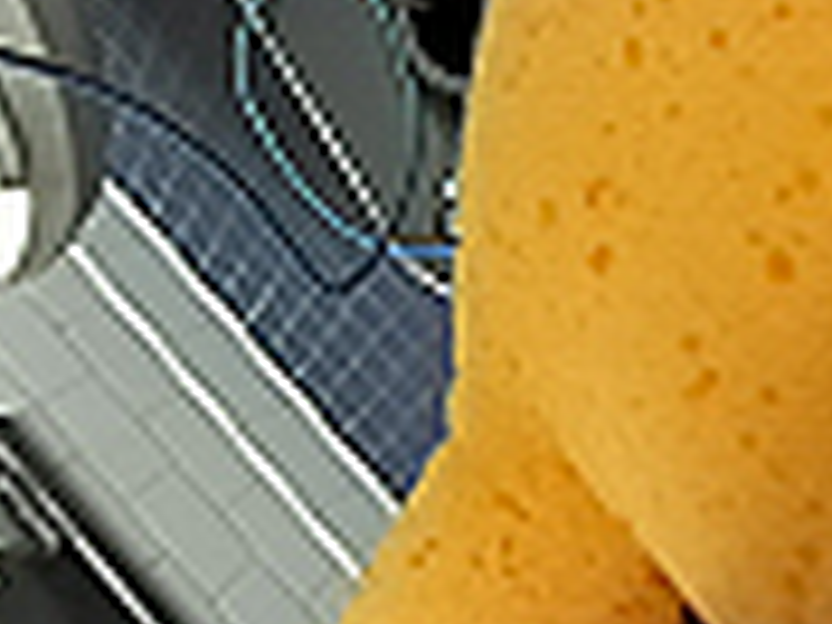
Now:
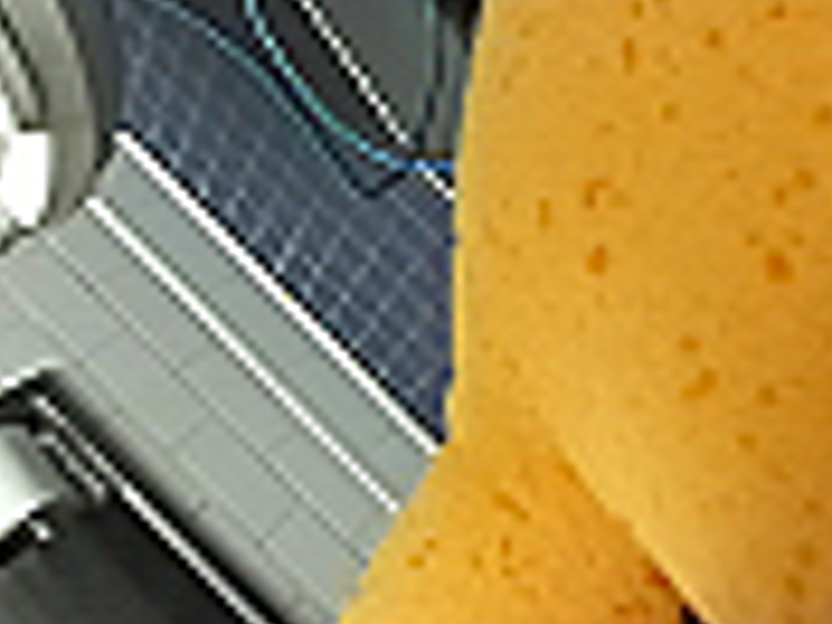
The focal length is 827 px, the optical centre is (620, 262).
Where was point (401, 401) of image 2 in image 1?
[364, 458]
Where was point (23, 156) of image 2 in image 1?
[3, 207]
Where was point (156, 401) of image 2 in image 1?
[116, 449]
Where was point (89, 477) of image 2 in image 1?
[41, 525]
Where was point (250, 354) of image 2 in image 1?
[214, 403]
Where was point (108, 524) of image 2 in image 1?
[58, 574]
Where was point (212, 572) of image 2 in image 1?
out of view
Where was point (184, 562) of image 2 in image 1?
[133, 618]
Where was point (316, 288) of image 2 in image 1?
[287, 341]
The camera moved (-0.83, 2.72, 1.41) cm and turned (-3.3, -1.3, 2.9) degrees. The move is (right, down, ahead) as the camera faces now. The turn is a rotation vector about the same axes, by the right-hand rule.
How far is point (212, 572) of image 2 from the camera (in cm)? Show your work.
In image 1: out of view, so can't triangulate
Estimated depth ≈ 92.8 cm
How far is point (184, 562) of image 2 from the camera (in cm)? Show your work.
In image 1: (133, 618)
Lens distortion: small
Corrected for the turn = (133, 618) rotated by (3.3, 1.3, -2.9) degrees = (186, 581)
Shift in y = 581 - 562 = 19 px
Pixels from centre = 581 - 262 = 319 px
Depth = (focal length * move down - pixels from centre * move ahead) / shift = (827 * 2.72 - 319 * 1.41) / 19 = (2249.44 - 449.79) / 19 = 1799.65 / 19 = 94.7 cm
